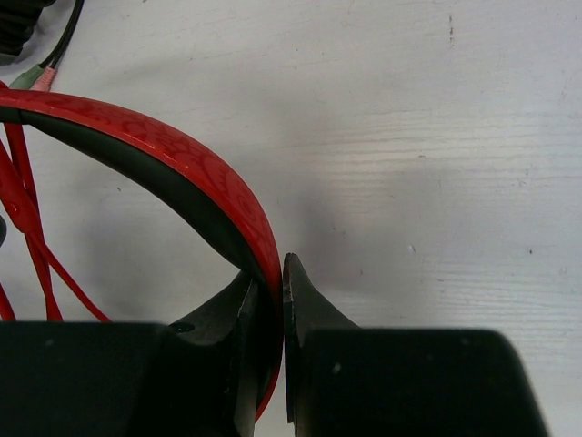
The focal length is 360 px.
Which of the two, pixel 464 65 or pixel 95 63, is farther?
pixel 95 63

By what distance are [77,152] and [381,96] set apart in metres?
0.210

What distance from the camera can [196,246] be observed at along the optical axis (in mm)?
228

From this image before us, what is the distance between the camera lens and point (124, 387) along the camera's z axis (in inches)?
1.26

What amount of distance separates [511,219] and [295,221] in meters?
0.110

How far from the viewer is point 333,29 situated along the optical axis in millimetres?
188

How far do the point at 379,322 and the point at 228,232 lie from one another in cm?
12.4

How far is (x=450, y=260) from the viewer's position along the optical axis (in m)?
0.181

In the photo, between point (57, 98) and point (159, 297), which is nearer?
point (57, 98)

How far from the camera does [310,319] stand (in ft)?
0.293

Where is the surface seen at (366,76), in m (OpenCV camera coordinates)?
(0.039, -0.077, 0.185)

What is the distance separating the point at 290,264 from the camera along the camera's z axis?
0.145 meters

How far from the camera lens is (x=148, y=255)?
0.240 meters

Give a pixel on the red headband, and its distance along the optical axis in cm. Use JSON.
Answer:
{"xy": [182, 164], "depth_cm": 9.5}

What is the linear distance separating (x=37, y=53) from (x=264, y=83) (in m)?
0.175

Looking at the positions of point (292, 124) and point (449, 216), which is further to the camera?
point (292, 124)

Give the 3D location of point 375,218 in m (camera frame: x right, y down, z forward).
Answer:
(0.045, -0.003, 0.191)

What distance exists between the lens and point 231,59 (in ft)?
0.680
